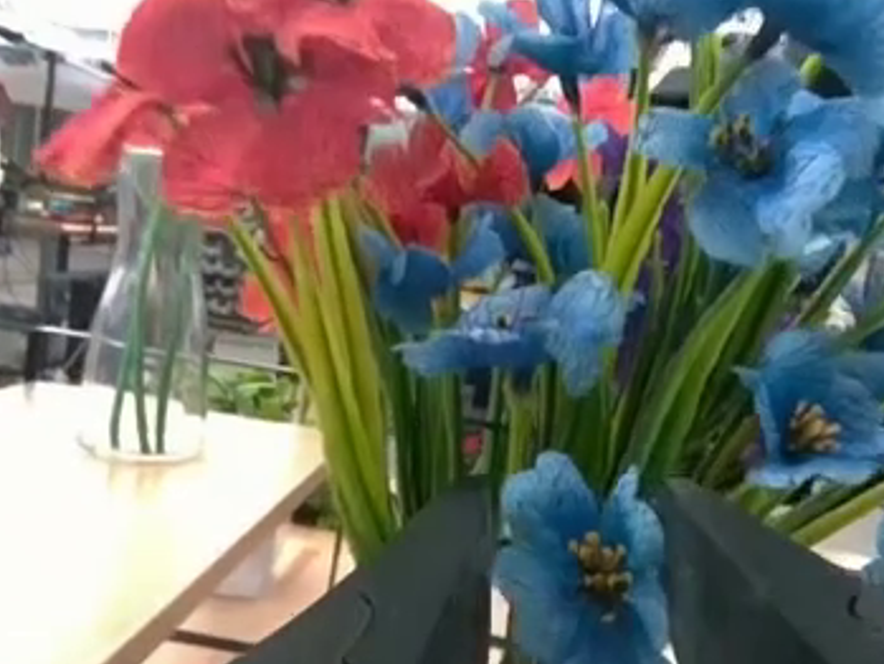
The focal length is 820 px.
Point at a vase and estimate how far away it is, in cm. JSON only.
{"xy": [150, 335], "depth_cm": 38.5}
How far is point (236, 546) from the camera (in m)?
0.302
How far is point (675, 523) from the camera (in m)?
0.095
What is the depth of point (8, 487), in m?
0.311
